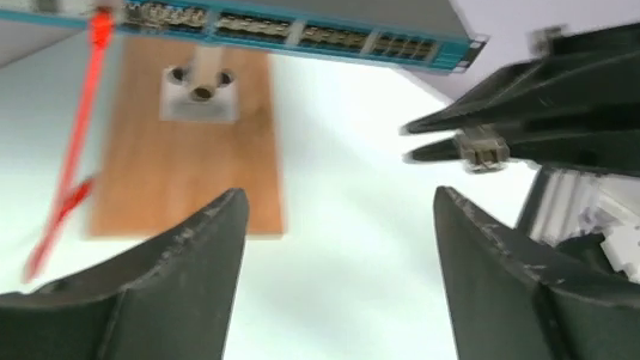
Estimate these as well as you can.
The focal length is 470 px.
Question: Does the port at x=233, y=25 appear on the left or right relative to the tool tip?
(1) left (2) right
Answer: (1) left

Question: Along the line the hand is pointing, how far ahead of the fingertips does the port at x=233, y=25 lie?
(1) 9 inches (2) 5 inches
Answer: (1) 9 inches

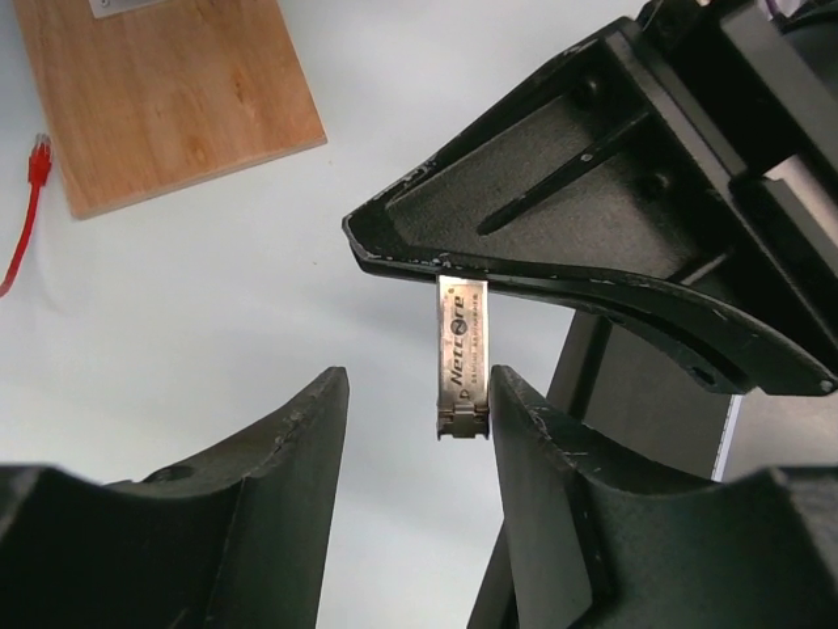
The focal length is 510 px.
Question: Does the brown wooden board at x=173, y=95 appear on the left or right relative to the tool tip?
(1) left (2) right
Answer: (1) left

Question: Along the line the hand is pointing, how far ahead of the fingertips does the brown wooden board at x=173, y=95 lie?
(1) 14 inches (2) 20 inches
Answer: (1) 14 inches

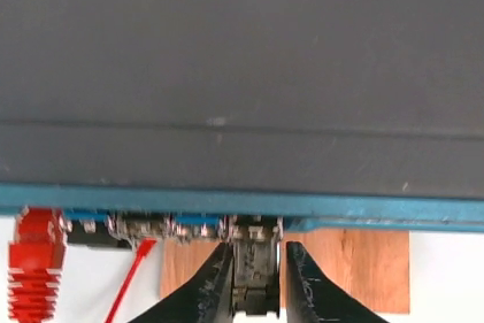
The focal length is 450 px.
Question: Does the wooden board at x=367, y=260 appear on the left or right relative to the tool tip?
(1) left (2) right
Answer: (2) right

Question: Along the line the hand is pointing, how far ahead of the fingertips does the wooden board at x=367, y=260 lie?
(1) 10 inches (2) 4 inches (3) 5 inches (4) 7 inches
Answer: (3) 5 inches

